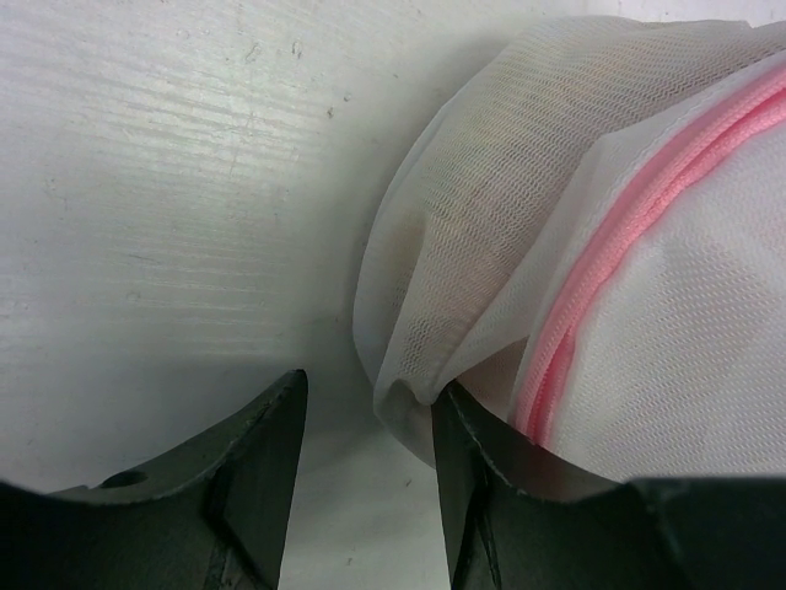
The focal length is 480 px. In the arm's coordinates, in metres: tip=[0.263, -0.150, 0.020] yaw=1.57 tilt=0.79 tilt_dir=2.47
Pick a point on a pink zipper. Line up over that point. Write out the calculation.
Pink zipper: at (754, 110)
Going straight down, the gripper lands at: (374, 377)
Offset right in the picture ≈ 0.029 m
Offset up in the picture ≈ 0.073 m
Picture right, in the arm's axes = (cos(yaw), sin(yaw)) = (cos(1.57), sin(1.57)) = (0.001, 1.000)
Picture up, in the arm's axes = (-sin(yaw), cos(yaw)) = (-1.000, 0.001)
Move = offset right × picture right + offset up × picture up = 0.029 × (0.001, 1.000) + 0.073 × (-1.000, 0.001) = (-0.073, 0.029) m
Goal = tip + move = (0.263, -0.150) + (-0.073, 0.029) = (0.190, -0.121) m
Length of the move = √((-0.073)² + 0.029²) = 0.079 m
Lined up before moving (within 0.02 m)? 0.079 ≥ 0.02, so no
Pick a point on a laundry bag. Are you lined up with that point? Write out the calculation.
Laundry bag: at (574, 257)
Going straight down, the gripper lands at: (374, 377)
Offset right in the picture ≈ 0.007 m
Offset up in the picture ≈ 0.046 m
Picture right, in the arm's axes = (cos(yaw), sin(yaw)) = (cos(1.57), sin(1.57)) = (0.001, 1.000)
Picture up, in the arm's axes = (-sin(yaw), cos(yaw)) = (-1.000, 0.001)
Move = offset right × picture right + offset up × picture up = 0.007 × (0.001, 1.000) + 0.046 × (-1.000, 0.001) = (-0.046, 0.007) m
Goal = tip + move = (0.263, -0.150) + (-0.046, 0.007) = (0.217, -0.143) m
Length of the move = √((-0.046)² + 0.007²) = 0.047 m
Lined up (within 0.02 m)? 0.047 ≥ 0.02, so no
